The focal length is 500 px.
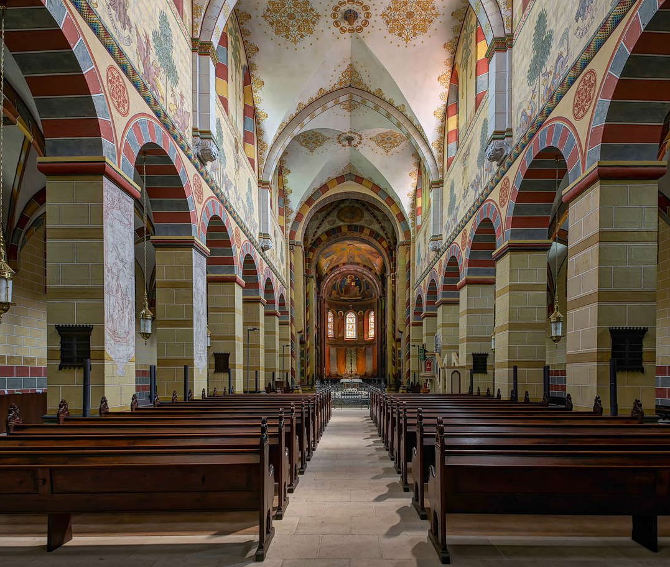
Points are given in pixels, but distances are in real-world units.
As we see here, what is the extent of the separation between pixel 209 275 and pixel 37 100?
6.48 meters

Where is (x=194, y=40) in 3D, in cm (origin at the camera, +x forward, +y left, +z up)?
(964, 263, 457)

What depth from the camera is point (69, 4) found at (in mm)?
5233

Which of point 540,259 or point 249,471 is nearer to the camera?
point 249,471

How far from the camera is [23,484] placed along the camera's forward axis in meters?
3.26

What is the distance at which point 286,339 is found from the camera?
23.0 m

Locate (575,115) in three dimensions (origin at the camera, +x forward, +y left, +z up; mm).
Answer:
(6308, -3052, 2121)

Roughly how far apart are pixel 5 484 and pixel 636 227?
6299 millimetres

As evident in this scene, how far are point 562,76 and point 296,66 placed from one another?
931 centimetres

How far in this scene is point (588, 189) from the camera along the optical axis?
19.4 ft

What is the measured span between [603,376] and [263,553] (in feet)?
13.7

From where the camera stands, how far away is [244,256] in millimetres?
13340

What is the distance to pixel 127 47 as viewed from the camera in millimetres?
6550

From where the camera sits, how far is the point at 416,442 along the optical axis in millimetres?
4498

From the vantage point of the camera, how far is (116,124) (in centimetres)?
613

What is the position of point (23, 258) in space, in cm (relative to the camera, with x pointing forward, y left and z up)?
(1236, 747, 58)

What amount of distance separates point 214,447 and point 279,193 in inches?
727

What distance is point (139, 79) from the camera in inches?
268

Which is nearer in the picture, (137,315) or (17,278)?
(17,278)

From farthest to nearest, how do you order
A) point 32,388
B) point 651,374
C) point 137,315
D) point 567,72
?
point 137,315 > point 32,388 > point 567,72 > point 651,374

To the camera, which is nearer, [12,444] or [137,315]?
[12,444]

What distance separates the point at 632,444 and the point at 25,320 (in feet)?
41.5

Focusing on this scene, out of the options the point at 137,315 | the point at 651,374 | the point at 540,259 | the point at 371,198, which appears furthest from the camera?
the point at 371,198
